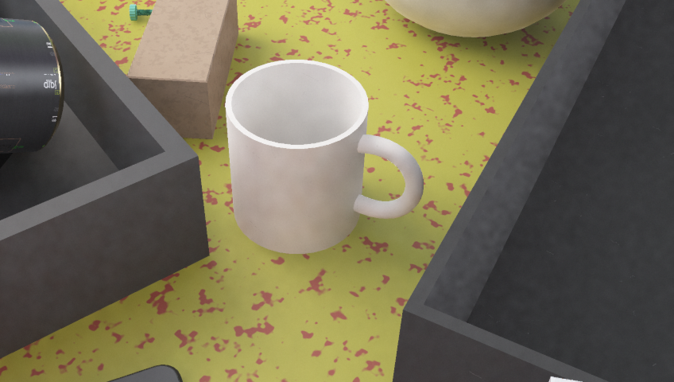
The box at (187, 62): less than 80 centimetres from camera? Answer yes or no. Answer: yes
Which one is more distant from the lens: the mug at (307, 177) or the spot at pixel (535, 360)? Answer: mug at (307, 177)
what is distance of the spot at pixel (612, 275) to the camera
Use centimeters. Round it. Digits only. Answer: 46
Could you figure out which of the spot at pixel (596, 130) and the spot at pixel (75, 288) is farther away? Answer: spot at pixel (596, 130)
